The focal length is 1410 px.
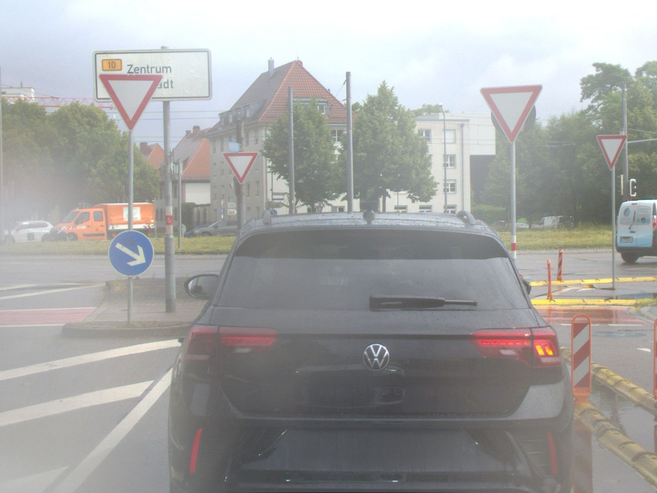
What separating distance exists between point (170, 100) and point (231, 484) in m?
17.0

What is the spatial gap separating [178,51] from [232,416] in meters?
17.1

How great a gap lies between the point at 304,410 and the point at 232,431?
0.30 m

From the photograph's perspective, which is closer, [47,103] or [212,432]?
[212,432]

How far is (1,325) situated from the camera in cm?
2087

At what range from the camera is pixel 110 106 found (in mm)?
17937

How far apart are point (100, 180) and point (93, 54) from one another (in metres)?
4.61

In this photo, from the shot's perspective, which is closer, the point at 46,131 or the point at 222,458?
the point at 222,458

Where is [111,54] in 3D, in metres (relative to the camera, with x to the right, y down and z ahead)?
(-3.42, -3.00, 22.17)

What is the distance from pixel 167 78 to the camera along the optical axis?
2224 centimetres

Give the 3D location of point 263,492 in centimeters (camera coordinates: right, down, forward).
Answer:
(-26, 98, 568)

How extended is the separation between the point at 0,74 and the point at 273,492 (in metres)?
17.2

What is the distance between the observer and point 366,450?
18.4ft

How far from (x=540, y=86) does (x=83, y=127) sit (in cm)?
771

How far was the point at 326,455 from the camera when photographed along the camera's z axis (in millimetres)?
5662

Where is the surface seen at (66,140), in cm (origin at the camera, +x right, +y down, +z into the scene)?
(-411, -166, 2212)

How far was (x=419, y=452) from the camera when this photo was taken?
18.5 ft

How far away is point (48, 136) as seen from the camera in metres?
17.8

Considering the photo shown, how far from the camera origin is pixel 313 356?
563 cm

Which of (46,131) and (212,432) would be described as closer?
(212,432)

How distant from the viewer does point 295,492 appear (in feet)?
18.5
